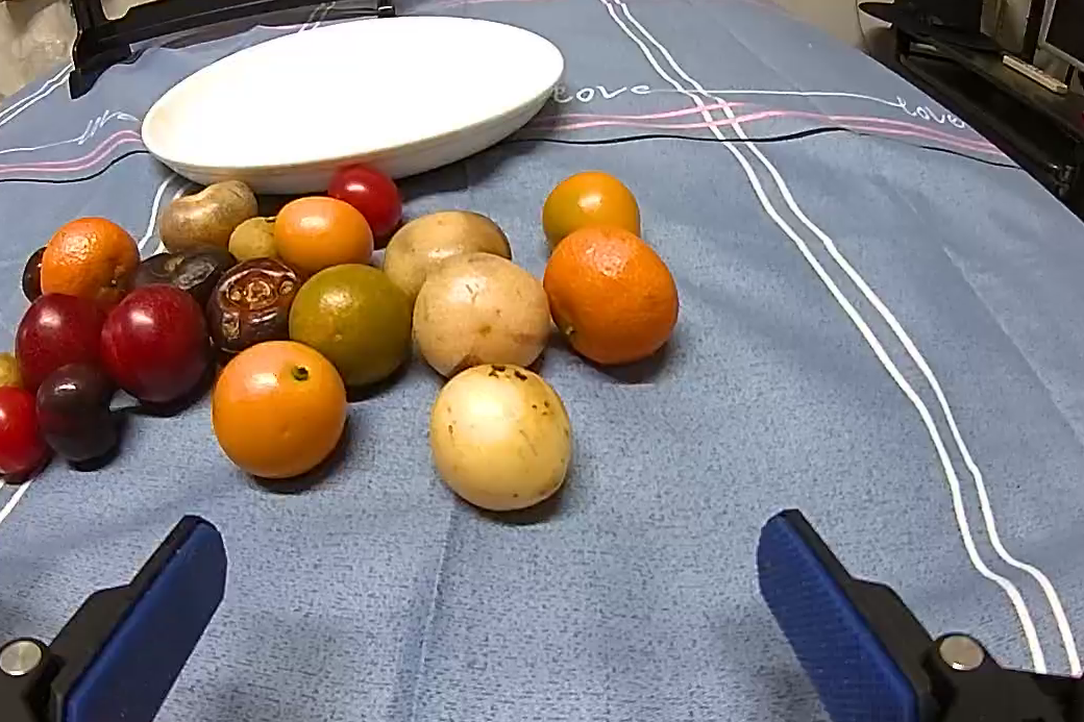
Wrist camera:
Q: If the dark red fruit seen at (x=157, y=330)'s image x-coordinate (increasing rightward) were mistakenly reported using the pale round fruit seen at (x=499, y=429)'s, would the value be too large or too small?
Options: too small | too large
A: too large
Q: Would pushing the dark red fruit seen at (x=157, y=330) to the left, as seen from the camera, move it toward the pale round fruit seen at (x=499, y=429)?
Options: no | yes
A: no
